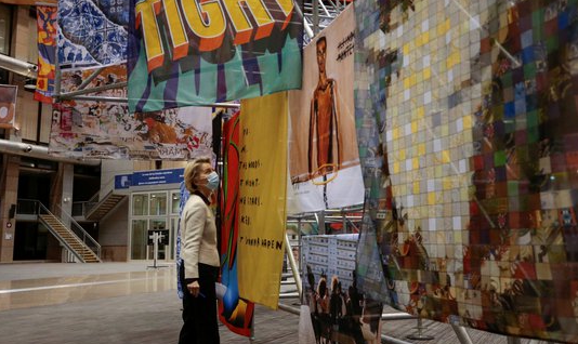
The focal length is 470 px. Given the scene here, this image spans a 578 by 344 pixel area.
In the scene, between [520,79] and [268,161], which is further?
[268,161]

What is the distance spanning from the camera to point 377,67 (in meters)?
1.94

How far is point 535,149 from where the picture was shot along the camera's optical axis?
4.11ft

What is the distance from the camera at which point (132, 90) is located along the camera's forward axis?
11.3 ft

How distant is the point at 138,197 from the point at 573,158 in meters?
30.1

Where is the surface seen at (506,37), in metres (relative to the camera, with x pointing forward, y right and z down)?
(1.35, 0.61, -0.38)

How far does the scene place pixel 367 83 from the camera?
202cm

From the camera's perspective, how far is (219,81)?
3002 mm

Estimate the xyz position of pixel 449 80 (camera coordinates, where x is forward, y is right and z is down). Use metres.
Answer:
(1.56, 0.52, -0.30)

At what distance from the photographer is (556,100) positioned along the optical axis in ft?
3.91

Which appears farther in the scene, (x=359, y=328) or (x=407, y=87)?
(x=359, y=328)

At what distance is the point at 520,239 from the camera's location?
1.28 m

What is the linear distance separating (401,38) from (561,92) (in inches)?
28.8

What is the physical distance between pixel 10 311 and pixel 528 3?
341 inches

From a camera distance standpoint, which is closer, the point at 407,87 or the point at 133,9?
the point at 407,87

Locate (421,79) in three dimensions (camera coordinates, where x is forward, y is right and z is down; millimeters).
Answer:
(1683, 466, -326)

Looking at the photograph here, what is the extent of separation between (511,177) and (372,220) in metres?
0.66

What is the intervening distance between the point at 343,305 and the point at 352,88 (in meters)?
1.11

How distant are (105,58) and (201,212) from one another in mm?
3122

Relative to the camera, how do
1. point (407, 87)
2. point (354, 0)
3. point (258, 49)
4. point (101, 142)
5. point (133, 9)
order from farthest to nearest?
point (101, 142), point (133, 9), point (258, 49), point (354, 0), point (407, 87)

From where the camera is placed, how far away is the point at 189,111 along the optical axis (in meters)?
7.78

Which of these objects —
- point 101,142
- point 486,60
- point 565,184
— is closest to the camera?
point 565,184

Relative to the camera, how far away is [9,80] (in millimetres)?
26129
